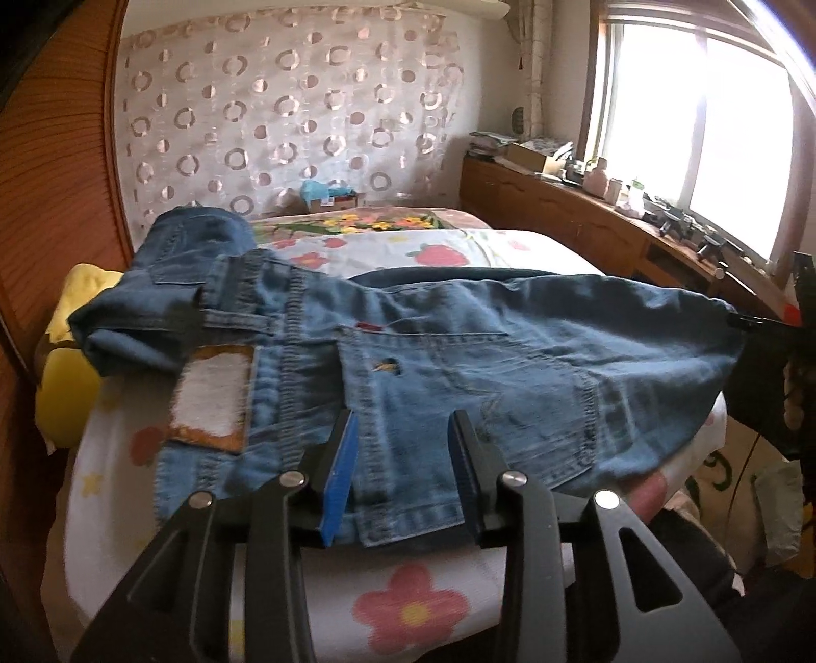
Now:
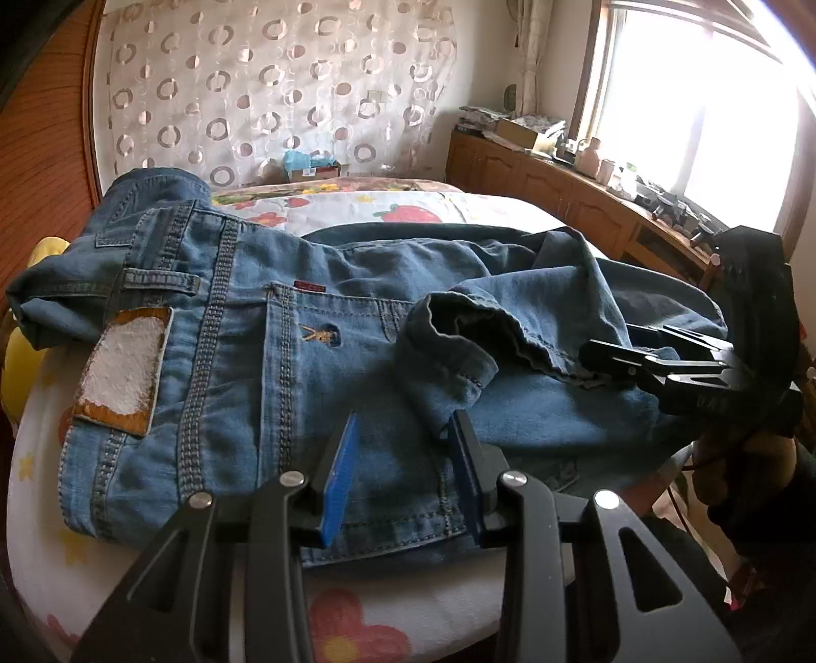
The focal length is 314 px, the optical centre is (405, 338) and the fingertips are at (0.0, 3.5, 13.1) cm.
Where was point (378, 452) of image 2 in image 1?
[440, 451]
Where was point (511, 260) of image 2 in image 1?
[532, 292]
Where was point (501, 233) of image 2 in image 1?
[523, 271]
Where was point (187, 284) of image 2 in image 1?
[265, 325]
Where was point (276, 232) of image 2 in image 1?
[335, 279]
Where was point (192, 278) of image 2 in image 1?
[269, 321]
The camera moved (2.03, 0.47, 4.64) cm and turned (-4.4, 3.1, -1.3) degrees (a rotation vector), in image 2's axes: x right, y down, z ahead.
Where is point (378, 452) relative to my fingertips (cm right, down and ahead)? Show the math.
In image 1: (440, 451)
Lens distortion: too large to triangulate
Depth by eye: about 12.0 cm
Right of the camera: about -1.1 cm
Down from the camera: about 4.6 cm
From the fingertips = (right, down, depth) - fingertips = (-1.1, 4.6, 12.0) - (0.0, 3.5, 13.1) = (-1.1, 1.1, -1.1) cm
Is that point where the fingertips would close? yes
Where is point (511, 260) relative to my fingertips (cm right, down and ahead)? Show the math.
In image 1: (532, 292)
Lens distortion: too large to triangulate
Depth by eye: about 26.2 cm
Right of the camera: about 9.4 cm
Down from the camera: about -6.9 cm
From the fingertips = (right, down, depth) - fingertips = (9.4, -6.9, 26.2) - (0.0, 3.5, 13.1) = (9.4, -10.4, 13.1) cm
Is that point where the fingertips would close? no
